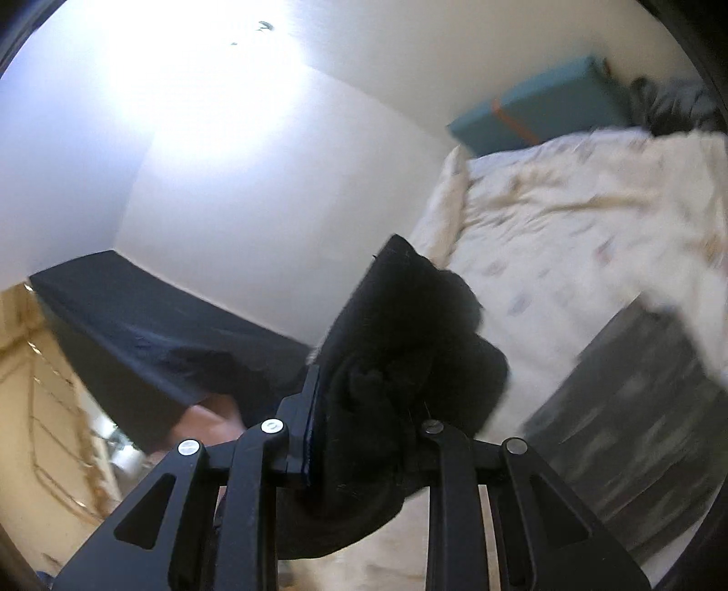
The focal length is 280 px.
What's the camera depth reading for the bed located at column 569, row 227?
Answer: 1.5 ft.
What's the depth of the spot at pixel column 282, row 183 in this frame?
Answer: 4.7 ft.
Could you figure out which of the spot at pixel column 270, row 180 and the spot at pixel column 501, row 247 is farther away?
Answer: The spot at pixel column 270, row 180.
